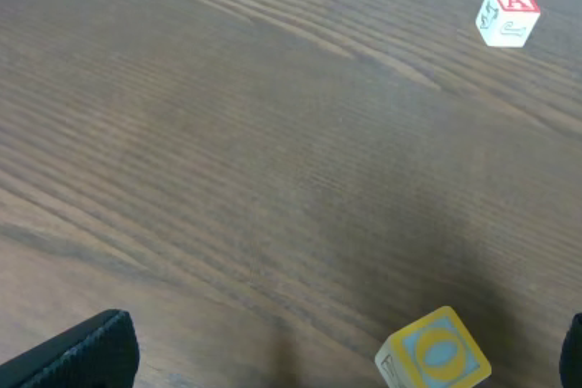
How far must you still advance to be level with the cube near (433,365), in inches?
2
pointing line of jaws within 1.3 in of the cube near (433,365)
no
